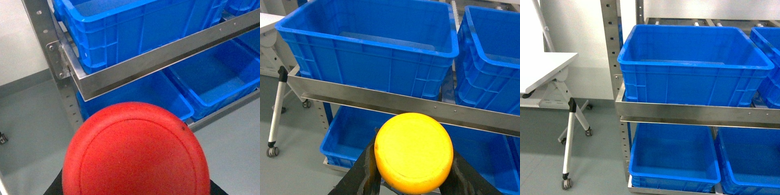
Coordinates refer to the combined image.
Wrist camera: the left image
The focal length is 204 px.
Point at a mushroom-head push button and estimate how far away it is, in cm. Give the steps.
Pixel: (135, 154)
Opposite edges: (66, 152), (203, 152)
Apparent size = 203 - 66 = 137 px
Physical size ≈ 5.3 cm
Distance from the camera = focal length * physical size / apparent size = 204 * 5.3 / 137 = 7.9 cm
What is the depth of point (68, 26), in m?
0.49
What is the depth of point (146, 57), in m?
0.52
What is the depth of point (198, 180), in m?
0.07
